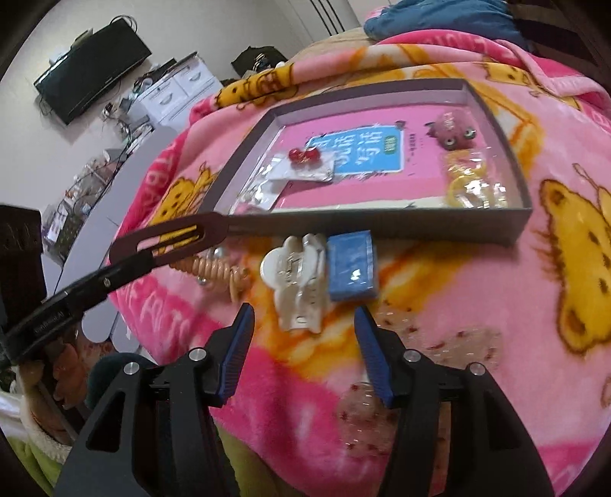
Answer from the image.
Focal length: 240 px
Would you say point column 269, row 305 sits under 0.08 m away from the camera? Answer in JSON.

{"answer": false}

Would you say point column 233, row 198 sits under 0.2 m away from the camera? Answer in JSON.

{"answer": false}

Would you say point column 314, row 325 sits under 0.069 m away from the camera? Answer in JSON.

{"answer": false}

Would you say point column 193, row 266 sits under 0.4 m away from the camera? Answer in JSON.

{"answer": true}

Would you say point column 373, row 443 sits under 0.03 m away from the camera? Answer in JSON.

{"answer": false}

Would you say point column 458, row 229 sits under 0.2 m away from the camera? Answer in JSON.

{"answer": true}

